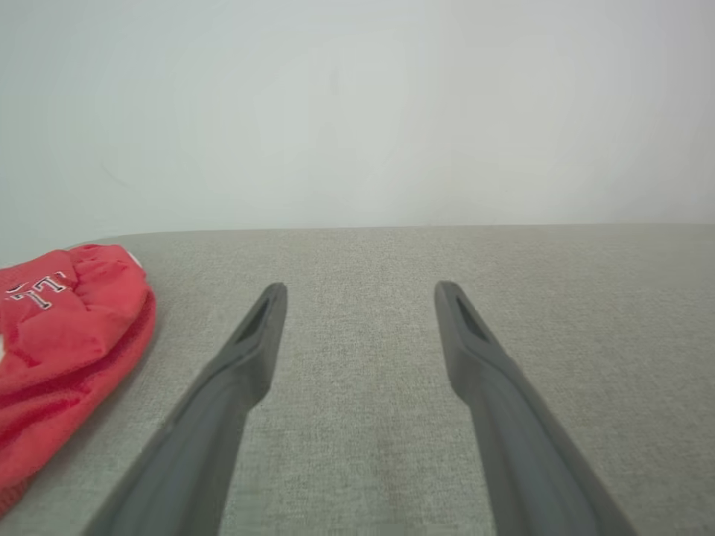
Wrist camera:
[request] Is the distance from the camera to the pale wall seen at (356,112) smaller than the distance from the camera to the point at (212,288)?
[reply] no
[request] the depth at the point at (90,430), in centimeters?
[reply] It's roughly 17.5cm from the lens.
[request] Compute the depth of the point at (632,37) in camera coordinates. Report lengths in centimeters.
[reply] It's about 47.3cm away.
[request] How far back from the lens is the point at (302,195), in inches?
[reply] The point at (302,195) sits about 21.4in away.
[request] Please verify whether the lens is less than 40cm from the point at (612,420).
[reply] yes
